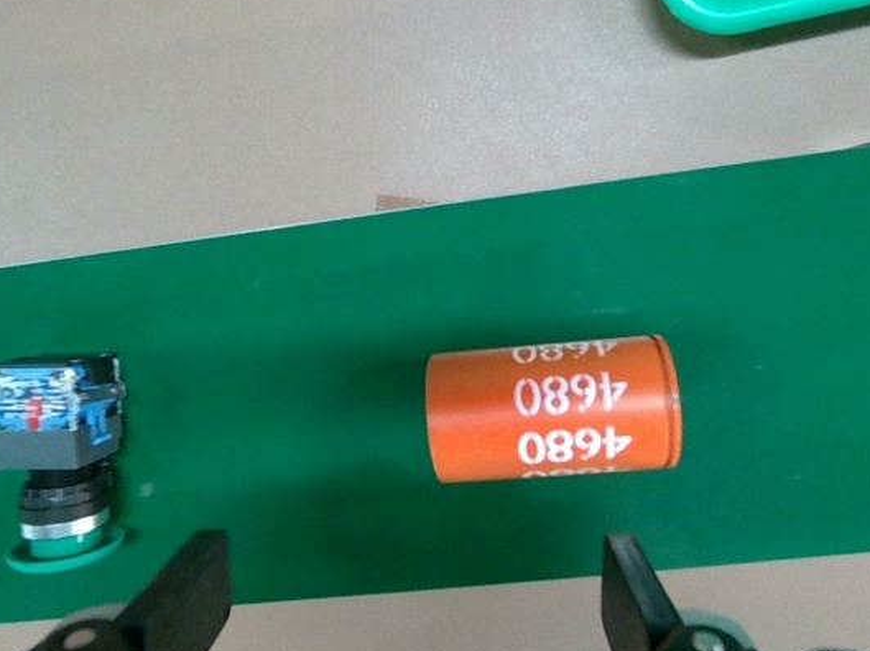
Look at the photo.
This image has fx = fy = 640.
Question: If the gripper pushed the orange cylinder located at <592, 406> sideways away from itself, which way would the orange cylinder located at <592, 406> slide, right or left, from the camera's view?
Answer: right

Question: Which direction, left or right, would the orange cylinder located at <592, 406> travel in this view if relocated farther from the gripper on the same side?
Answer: right

